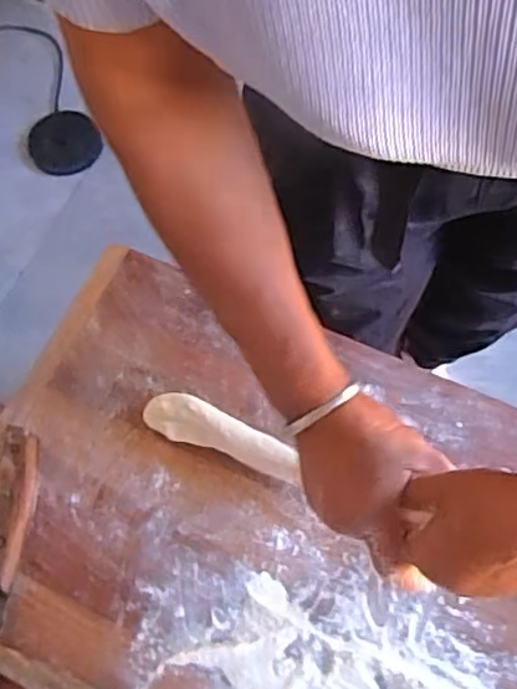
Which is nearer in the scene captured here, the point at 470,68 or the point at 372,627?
the point at 470,68

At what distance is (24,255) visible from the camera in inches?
53.13

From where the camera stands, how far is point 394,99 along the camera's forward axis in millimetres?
279

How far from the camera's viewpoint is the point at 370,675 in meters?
0.51

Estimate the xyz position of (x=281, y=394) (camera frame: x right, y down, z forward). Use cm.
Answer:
(1.5, 3.0, 43.4)

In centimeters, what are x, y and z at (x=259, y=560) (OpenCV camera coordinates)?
(0.1, 16.7, 55.4)

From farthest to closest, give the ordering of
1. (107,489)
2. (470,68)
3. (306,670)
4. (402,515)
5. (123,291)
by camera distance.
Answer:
(123,291) > (107,489) > (306,670) > (402,515) > (470,68)

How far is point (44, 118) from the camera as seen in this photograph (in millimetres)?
1457

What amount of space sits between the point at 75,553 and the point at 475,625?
31.2cm

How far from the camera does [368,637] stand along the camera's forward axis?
0.53m

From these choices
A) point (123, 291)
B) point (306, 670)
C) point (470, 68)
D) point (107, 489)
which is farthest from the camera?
point (123, 291)

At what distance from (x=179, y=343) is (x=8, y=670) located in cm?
27.7

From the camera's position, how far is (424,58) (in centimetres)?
26.1

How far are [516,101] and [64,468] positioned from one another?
0.46 m

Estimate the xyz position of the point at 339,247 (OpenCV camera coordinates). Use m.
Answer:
(0.066, -0.076, 0.573)

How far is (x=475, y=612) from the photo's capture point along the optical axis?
524 millimetres

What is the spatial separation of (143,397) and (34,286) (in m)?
0.79

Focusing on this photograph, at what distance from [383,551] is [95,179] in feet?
3.73

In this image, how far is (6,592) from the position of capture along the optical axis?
21.60 inches

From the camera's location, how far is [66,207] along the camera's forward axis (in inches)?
54.10

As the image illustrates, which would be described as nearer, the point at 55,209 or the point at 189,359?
the point at 189,359

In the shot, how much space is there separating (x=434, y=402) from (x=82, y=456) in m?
0.29

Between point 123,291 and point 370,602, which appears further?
point 123,291
